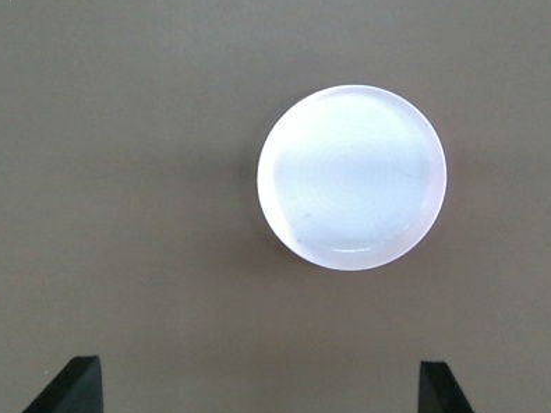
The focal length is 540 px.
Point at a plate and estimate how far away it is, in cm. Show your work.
Pixel: (350, 170)
Edge pixels: (257, 177), (445, 177)
Span in the image = 445 - 257 = 188 px
Real span: about 18.6 cm
Distance = focal length * real span / span in the image = 540 * 18.6 / 188 = 53.4 cm
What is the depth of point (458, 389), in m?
0.128
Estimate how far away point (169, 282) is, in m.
0.566
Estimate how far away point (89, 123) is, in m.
0.534
